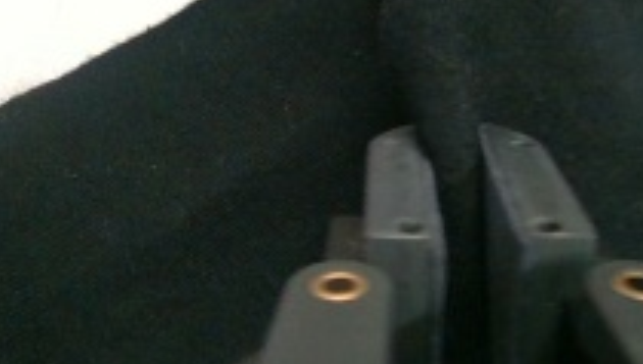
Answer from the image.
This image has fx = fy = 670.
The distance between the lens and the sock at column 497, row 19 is 11 cm.
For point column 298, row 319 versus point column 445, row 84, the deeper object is point column 445, row 84.
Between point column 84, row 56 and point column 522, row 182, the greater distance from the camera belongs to point column 84, row 56.
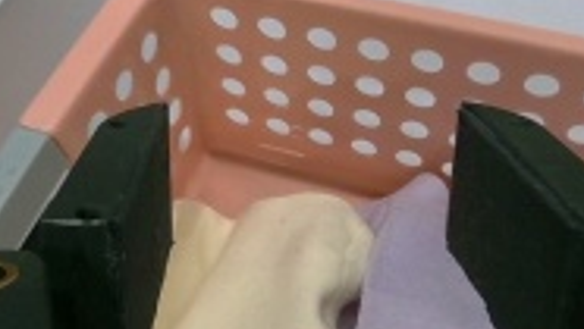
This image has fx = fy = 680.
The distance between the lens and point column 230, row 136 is 24 cm.
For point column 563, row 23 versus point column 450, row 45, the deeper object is point column 563, row 23.
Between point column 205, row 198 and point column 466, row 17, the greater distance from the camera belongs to point column 205, row 198.
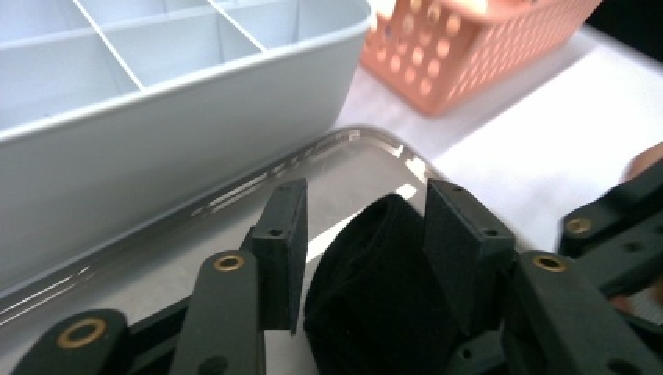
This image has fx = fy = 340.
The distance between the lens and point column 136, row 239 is 16 cm.
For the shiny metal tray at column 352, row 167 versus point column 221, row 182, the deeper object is the shiny metal tray at column 352, row 167.
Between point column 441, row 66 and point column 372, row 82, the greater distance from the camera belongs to point column 372, row 82.
